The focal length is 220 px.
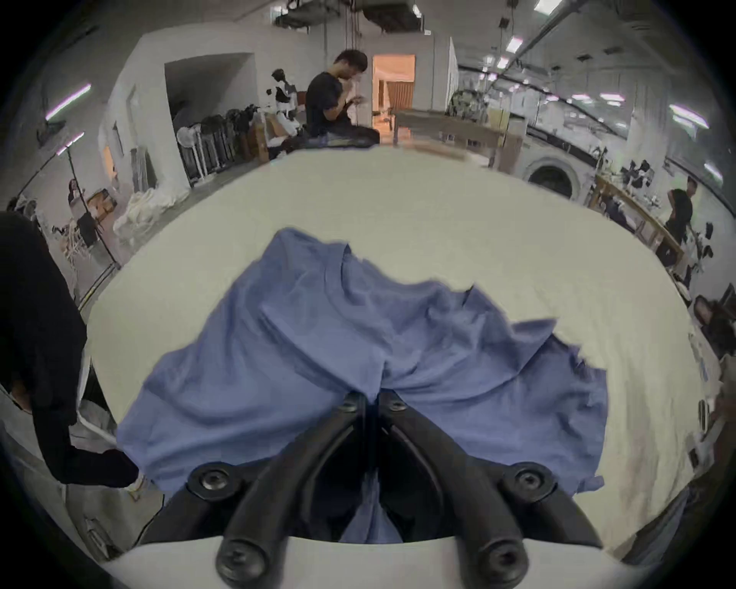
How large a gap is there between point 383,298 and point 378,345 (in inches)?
2.07

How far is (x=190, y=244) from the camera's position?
311 millimetres

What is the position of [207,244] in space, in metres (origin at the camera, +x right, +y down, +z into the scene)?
(-0.281, -0.088, 0.308)

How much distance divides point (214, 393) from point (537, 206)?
812mm

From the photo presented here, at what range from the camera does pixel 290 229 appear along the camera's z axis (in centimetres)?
27.2

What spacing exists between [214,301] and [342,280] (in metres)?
0.166

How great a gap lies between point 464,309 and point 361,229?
19.9cm

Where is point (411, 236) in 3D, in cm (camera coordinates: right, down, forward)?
(6.7, -9.1, 32.7)

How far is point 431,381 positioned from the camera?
167 mm

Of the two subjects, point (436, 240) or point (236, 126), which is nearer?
point (436, 240)

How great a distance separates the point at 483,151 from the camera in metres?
1.300

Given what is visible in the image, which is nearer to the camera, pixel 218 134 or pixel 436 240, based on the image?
pixel 436 240

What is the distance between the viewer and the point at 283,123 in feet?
8.330

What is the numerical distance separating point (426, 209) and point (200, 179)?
13.634ft

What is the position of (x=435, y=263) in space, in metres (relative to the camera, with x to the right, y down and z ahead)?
(0.092, -0.043, 0.288)

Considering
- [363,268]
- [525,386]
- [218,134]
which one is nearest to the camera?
[525,386]

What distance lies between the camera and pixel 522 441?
0.387 feet

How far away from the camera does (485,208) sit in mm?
427

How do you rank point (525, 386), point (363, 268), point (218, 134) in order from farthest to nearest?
1. point (218, 134)
2. point (363, 268)
3. point (525, 386)

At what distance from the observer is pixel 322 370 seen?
0.566 feet

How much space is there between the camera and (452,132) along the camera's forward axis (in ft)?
3.690

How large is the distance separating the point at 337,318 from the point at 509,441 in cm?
18.8

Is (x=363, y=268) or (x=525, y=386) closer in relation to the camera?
(x=525, y=386)
